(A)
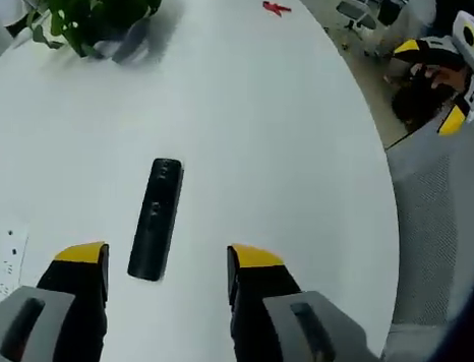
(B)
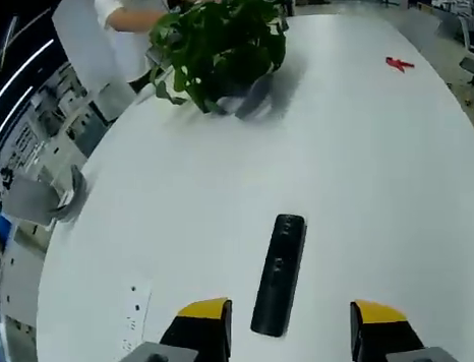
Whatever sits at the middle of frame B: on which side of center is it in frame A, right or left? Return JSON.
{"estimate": "left"}

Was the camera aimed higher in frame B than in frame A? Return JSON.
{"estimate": "yes"}

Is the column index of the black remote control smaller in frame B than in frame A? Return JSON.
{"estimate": "no"}

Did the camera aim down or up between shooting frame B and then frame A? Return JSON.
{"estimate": "down"}

